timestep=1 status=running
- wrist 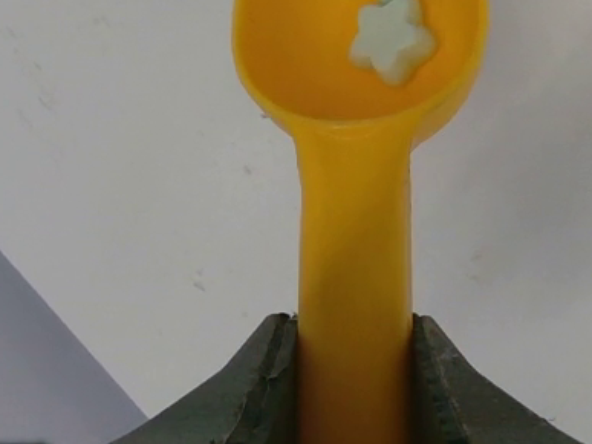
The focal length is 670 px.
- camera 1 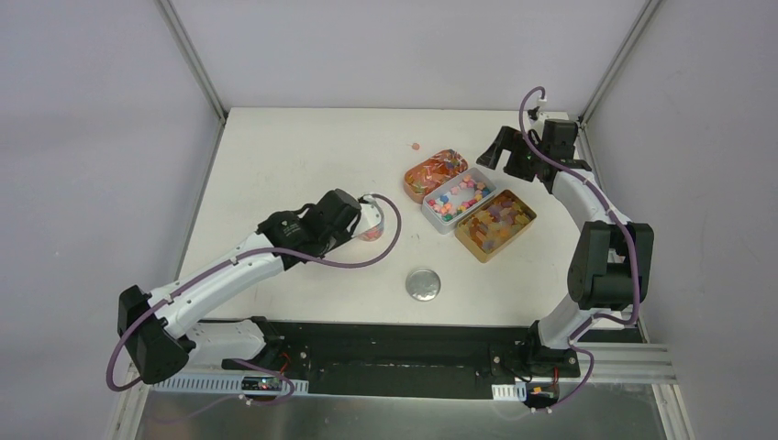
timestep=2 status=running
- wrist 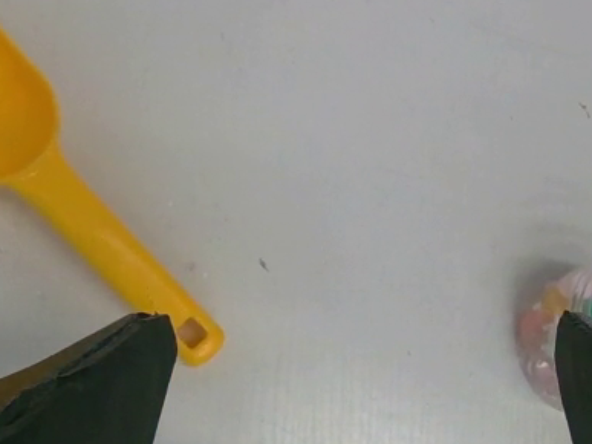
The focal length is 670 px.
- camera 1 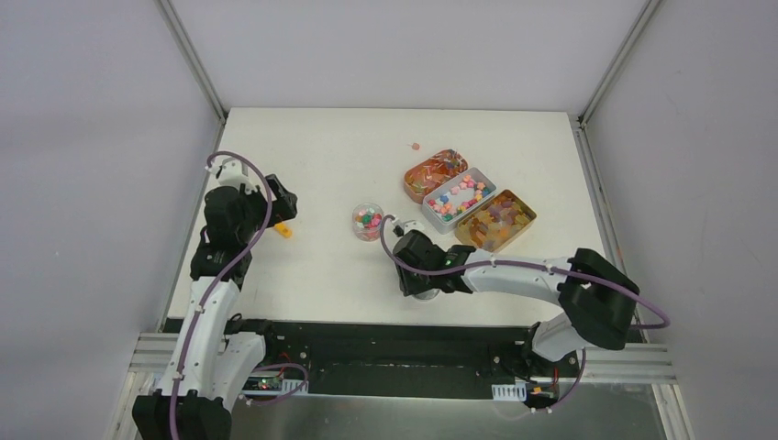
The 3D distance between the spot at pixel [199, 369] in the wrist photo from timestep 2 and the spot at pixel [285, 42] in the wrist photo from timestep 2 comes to 18.4 centimetres.
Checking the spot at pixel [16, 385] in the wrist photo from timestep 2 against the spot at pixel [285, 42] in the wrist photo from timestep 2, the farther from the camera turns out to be the spot at pixel [285, 42] in the wrist photo from timestep 2.
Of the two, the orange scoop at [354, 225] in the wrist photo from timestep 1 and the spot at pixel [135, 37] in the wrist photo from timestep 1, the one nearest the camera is the orange scoop at [354, 225] in the wrist photo from timestep 1.
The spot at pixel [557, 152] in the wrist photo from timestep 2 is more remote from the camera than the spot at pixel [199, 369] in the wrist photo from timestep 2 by 8.5 centimetres.
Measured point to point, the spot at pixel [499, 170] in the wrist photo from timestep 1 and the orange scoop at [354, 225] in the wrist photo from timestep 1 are 17.0 centimetres apart.
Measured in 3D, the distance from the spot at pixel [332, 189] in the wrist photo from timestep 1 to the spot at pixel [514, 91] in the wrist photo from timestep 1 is 16.1 centimetres.
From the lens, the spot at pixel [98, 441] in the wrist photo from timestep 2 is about 11.5 centimetres away.
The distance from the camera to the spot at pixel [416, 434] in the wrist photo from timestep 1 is 11.3 centimetres.
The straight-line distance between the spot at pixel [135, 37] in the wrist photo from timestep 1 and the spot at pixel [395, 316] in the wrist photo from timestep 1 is 30.7 centimetres.
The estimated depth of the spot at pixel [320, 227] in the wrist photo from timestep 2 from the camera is 35.1 centimetres.
